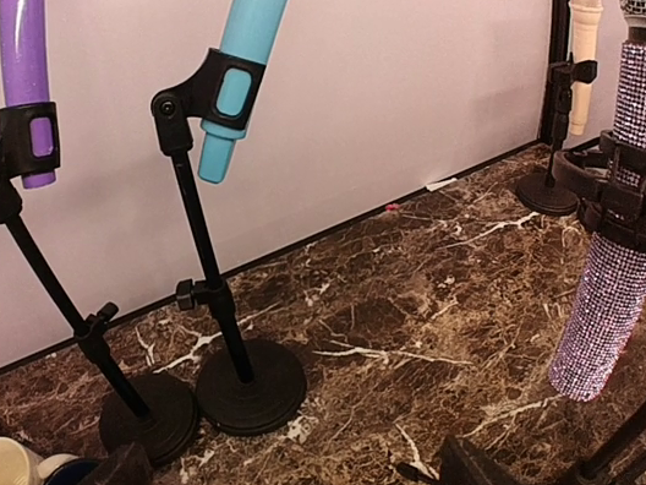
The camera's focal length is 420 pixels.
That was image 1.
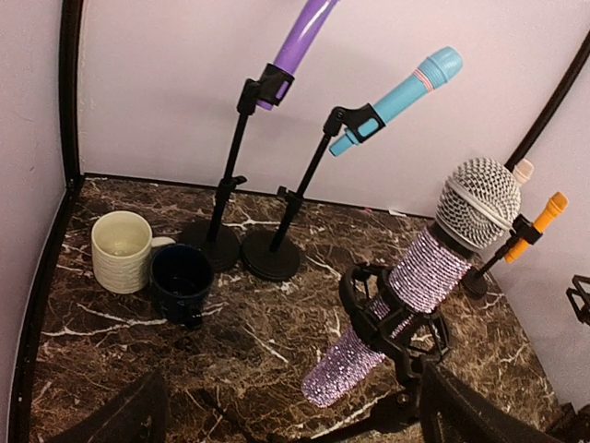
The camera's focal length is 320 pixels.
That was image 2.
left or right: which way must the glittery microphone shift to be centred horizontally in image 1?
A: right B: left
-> B
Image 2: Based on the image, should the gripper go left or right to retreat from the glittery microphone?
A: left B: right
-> A
